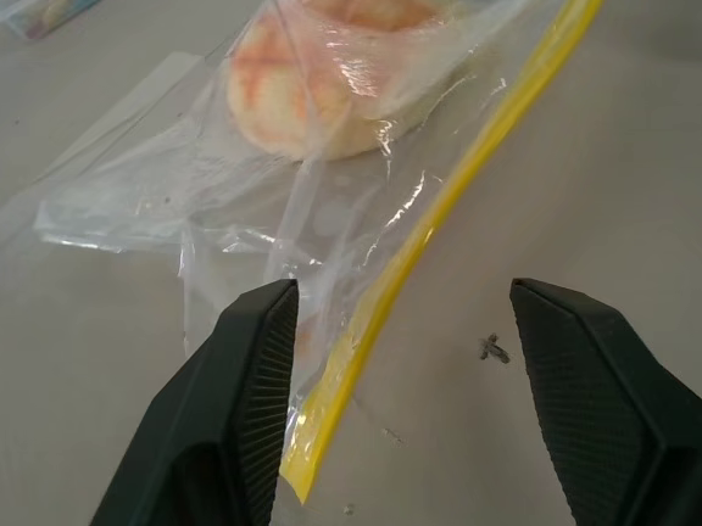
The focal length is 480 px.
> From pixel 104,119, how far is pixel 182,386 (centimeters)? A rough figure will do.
Approx. 26 cm
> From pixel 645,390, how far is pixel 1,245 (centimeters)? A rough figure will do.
Approx. 28 cm
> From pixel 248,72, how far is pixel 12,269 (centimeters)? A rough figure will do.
Approx. 15 cm
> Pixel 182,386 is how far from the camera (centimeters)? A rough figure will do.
Approx. 7 cm
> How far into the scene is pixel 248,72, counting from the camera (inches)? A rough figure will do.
Approx. 8 in
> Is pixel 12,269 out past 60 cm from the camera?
No
